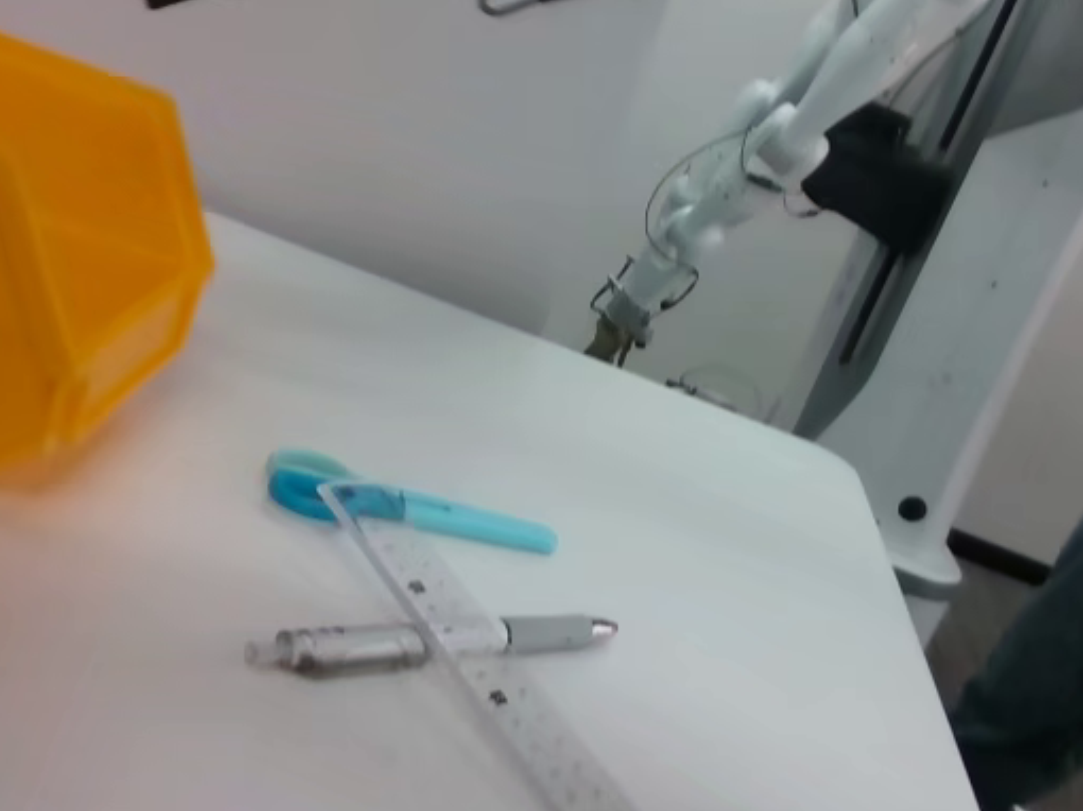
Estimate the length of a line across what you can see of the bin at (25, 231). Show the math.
Actual size ≈ 16.6 cm
Edges: (25, 43), (25, 489)
Apparent size = 489 - 43 = 446 px
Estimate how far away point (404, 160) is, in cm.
81.8
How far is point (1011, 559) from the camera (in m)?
2.863
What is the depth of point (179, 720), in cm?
35.6
